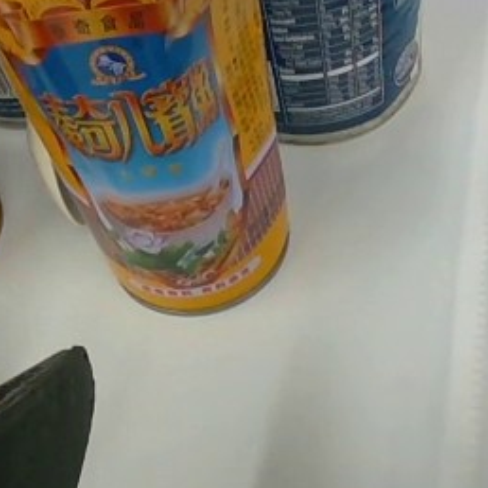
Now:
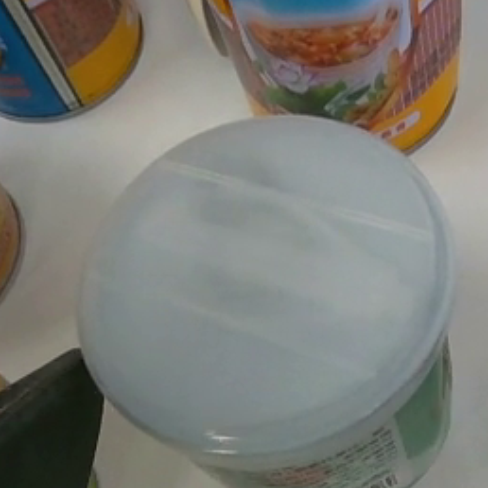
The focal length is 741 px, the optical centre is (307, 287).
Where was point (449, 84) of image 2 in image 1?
[281, 230]
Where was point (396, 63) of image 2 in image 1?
[233, 221]
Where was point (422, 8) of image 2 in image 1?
[249, 175]
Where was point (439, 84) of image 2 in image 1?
[273, 231]
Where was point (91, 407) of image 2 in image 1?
on the gripper
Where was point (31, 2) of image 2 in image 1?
out of view
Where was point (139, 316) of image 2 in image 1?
hidden
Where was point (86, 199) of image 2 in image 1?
out of view
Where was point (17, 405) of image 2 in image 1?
on the gripper
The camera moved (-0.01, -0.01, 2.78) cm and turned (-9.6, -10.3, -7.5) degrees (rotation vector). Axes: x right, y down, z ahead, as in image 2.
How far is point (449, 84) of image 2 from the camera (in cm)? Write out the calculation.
Same point in image 1: (281, 230)
Lens distortion: small
With the camera's turn undone = (281, 230) rotated by (9.6, 10.3, 7.5) degrees = (432, 107)
Shift in y = 107 − 84 = 23 px
Pixels from centre = 107 − 287 = -180 px
Depth = (focal length × move down − pixels from centre × move ahead) / shift = (741 × (-0.01) − (-180) × 2.78) / 23 = (-7.41 − (-500.4)) / 23 = 492.99 / 23 = 21.4 cm
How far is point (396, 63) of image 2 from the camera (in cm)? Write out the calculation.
Same point in image 1: (233, 221)
Lens distortion: small
With the camera's turn undone = (233, 221) rotated by (9.6, 10.3, 7.5) degrees = (384, 92)
Shift in y = 92 − 63 = 29 px
Pixels from centre = 92 − 287 = -195 px
Depth = (focal length × move down − pixels from centre × move ahead) / shift = (741 × (-0.01) − (-195) × 2.78) / 29 = (-7.41 − (-542.1)) / 29 = 534.69 / 29 = 18.4 cm
